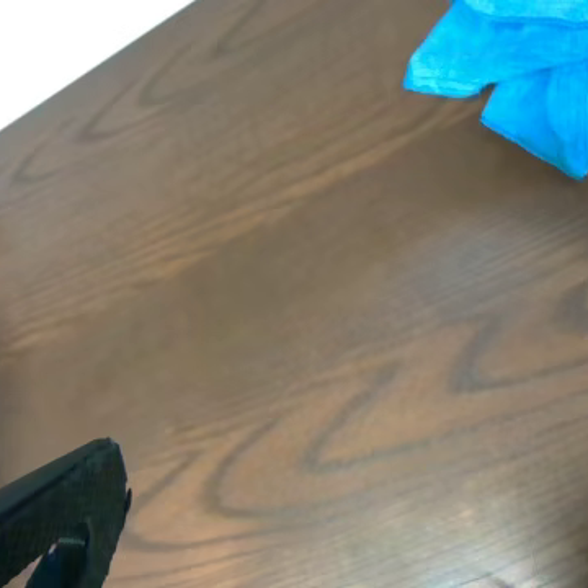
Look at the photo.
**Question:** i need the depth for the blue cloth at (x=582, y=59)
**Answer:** 16.2 inches

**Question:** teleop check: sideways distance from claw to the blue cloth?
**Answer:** right: 6.4 inches

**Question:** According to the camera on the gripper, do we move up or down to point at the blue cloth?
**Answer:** up

